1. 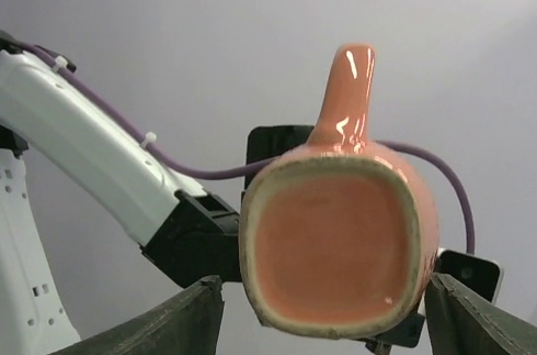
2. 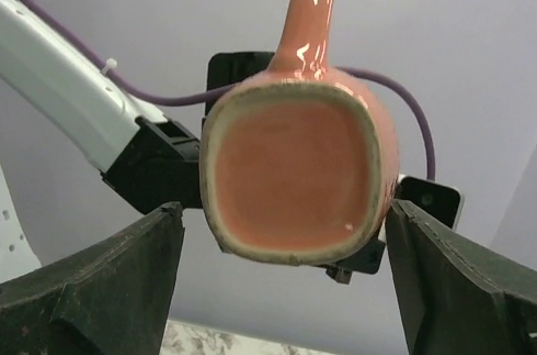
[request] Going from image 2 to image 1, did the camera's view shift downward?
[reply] No.
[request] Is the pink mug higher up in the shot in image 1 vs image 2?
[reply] No.
